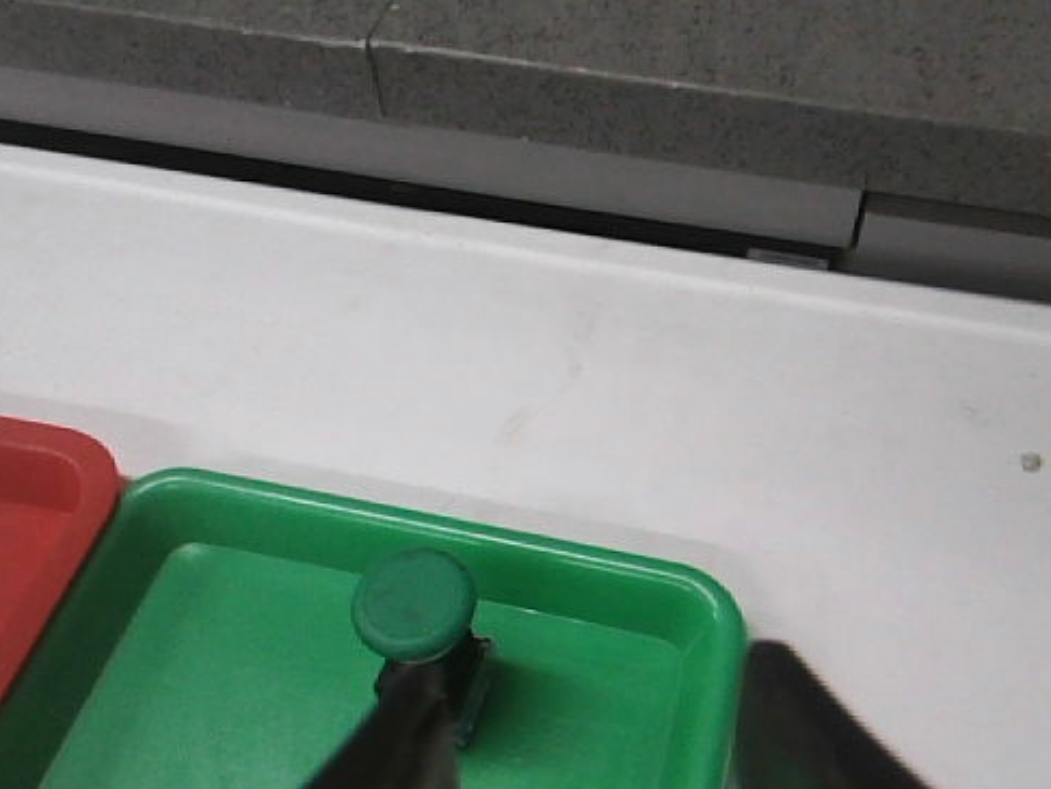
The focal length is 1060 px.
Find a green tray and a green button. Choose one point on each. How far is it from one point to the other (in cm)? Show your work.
Green tray: at (197, 673), depth ≈ 39.9 cm
Green button: at (414, 602), depth ≈ 32.6 cm
Gap across the image ≈ 9.9 cm
Depth gap = 39.9 - 32.6 = 7.3 cm
Straight-line distance = √(gap across the image² + depth gap²) = √(9.9² + 7.3²) = 12.3 cm
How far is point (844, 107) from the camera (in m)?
0.436
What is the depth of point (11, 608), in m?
0.418
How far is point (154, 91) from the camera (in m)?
0.534
